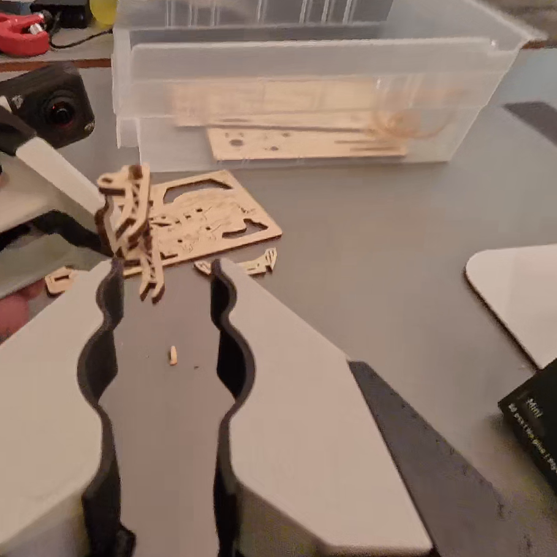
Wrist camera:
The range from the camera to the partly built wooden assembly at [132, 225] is one hundred fifty-seven millimetres.
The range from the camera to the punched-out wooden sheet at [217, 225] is three hundred fifty-five millimetres.
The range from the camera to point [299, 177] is four hundred twenty-five millimetres.
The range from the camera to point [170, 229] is three hundred forty-four millimetres.
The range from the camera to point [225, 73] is three hundred fifty-one millimetres.
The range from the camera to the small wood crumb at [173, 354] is two hundred sixty-four millimetres.
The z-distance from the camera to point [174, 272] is three hundred eighteen millimetres.
